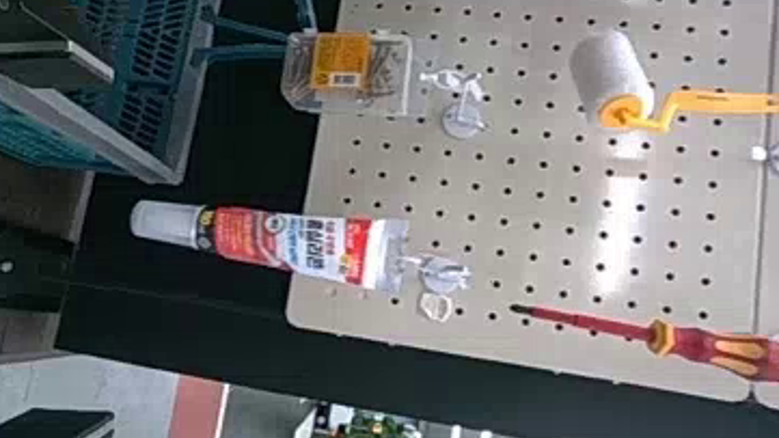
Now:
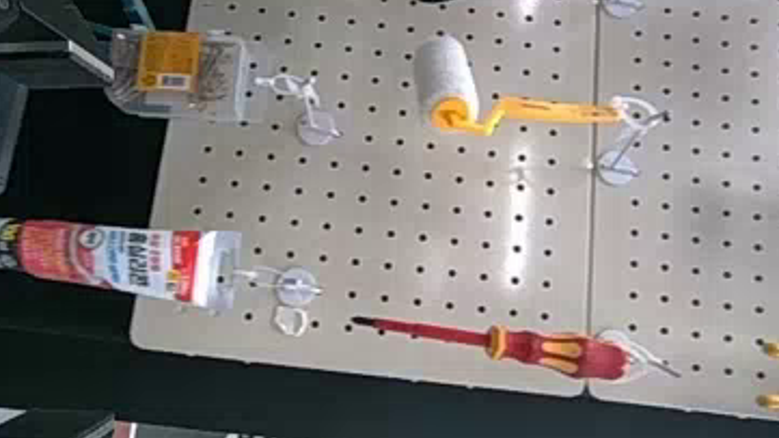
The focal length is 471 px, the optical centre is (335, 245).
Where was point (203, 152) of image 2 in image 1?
[353, 144]
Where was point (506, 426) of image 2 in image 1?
[651, 425]
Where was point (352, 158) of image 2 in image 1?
[498, 151]
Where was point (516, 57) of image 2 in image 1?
[677, 42]
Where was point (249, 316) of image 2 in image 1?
[395, 300]
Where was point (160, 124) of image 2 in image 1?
[312, 118]
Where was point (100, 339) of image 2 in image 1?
[254, 316]
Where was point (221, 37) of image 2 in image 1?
[387, 37]
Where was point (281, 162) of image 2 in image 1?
[427, 155]
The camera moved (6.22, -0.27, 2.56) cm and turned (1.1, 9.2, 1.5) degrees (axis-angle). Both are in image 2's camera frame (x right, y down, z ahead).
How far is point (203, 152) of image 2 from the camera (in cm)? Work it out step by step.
In image 1: (353, 144)
Lens distortion: small
Without the rotation = (353, 144) rotated by (-1.1, -9.2, -1.5) degrees = (275, 153)
Shift in x = 275 - 203 = 72 px
Pixels from centre = 275 - 335 = -60 px
Depth = (focal length * move right - pixels from centre * move ahead) / shift = (471 * 6.22 - (-60) * 2.56) / 72 = (2929.62 - (-153.6)) / 72 = 3083.22 / 72 = 42.8 cm
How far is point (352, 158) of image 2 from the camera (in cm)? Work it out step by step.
In image 1: (498, 151)
Lens distortion: small
Without the rotation = (498, 151) rotated by (-1.1, -9.2, -1.5) degrees = (414, 161)
Shift in x = 414 - 352 = 62 px
Pixels from centre = 414 - 335 = 79 px
Depth = (focal length * move right - pixels from centre * move ahead) / shift = (471 * 6.22 - 79 * 2.56) / 62 = (2929.62 - 202.24) / 62 = 2727.38 / 62 = 44.0 cm
